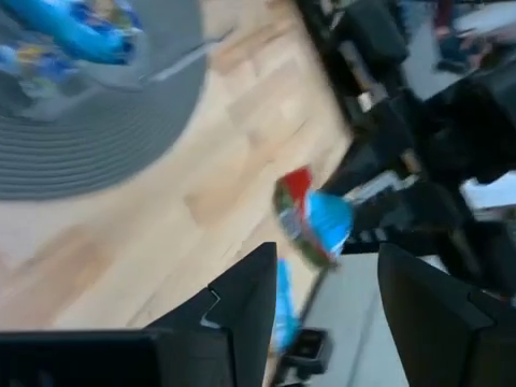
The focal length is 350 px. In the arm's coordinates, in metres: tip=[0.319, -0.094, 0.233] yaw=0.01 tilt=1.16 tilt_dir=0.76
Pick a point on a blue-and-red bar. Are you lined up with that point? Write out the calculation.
Blue-and-red bar: pixel (313, 224)
Spot straight below the gripper: (9, 284)
Offset right in the picture ~ 0.036 m
Offset up in the picture ~ 0.022 m
Picture right, in the arm's axes = (cos(yaw), sin(yaw)) = (cos(0.01), sin(0.01)) = (1.000, 0.010)
Picture up, in the arm's axes = (-sin(yaw), cos(yaw)) = (-0.010, 1.000)
Move = offset right * picture right + offset up * picture up = 0.036 * (1.000, 0.010) + 0.022 * (-0.010, 1.000) = (0.036, 0.022) m
Target = tip + move = (0.319, -0.094) + (0.036, 0.022) = (0.355, -0.072) m
Distance to move = sqrt(0.036**2 + 0.022**2) = 0.042 m
Lined up (within 0.02 m)? 0.042 >= 0.02, so no
